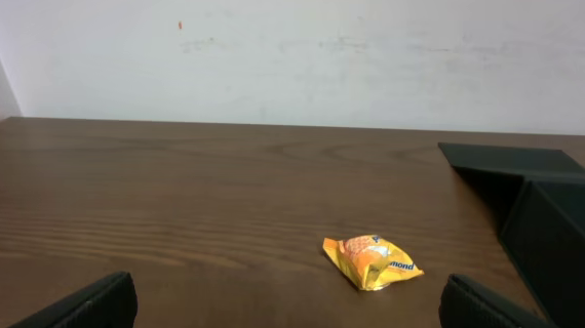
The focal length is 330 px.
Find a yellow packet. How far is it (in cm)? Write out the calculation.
Pixel: (373, 262)
Endpoints: (371, 235), (375, 289)
Size in pixels = sqrt((375 - 371)^2 + (289 - 235)^2) = 54 px
True size ≈ 4.6 cm
Distance from the camera = focal length * true size / size in pixels = 330 * 4.6 / 54 = 28.1 cm
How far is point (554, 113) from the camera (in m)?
0.59
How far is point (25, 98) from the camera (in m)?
0.62
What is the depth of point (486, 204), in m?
0.42
